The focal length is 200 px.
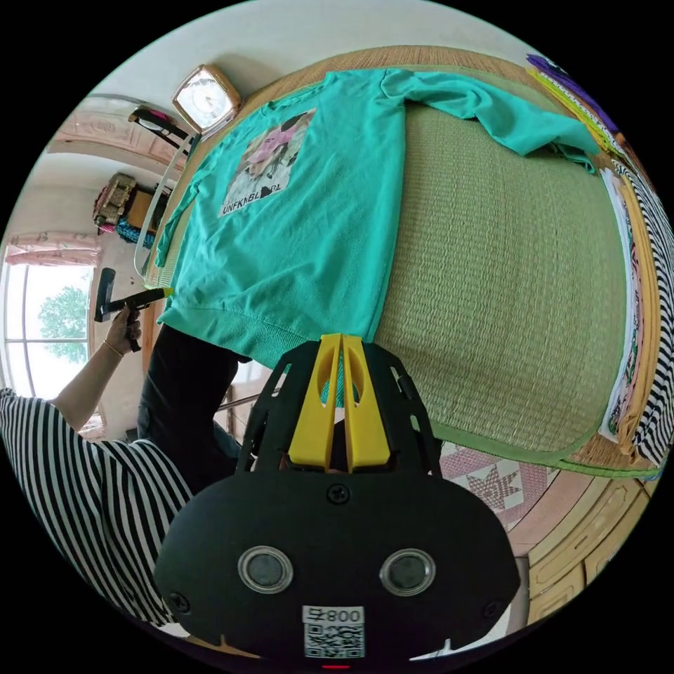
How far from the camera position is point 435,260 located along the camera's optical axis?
0.575 feet

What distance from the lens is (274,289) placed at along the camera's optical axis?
0.250 meters

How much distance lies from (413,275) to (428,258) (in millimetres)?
25

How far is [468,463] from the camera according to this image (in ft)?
1.918

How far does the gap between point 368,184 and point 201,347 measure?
1.382ft

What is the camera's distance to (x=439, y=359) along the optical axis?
0.562ft

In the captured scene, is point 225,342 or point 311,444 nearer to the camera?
point 311,444

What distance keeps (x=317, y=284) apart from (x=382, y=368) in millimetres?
159

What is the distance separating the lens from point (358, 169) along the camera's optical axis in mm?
208

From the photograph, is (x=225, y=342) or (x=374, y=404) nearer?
(x=374, y=404)

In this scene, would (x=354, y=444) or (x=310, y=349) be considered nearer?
(x=354, y=444)

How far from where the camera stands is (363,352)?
10.4cm

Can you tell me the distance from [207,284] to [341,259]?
0.283m

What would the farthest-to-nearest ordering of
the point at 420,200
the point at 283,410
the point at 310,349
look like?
1. the point at 420,200
2. the point at 310,349
3. the point at 283,410

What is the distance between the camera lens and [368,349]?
106mm

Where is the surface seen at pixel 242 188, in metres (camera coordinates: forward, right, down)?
(0.326, -0.206, -0.336)

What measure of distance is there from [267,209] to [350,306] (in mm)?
239

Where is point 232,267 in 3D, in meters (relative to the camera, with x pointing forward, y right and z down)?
(0.296, -0.177, -0.127)

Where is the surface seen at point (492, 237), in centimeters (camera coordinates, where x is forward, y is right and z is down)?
(14.5, 15.8, -10.5)

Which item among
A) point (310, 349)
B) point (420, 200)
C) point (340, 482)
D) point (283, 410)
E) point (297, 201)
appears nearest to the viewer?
point (340, 482)

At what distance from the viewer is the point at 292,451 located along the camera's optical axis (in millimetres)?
60

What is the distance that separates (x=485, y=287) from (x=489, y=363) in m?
0.071

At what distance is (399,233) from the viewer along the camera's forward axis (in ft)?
0.628
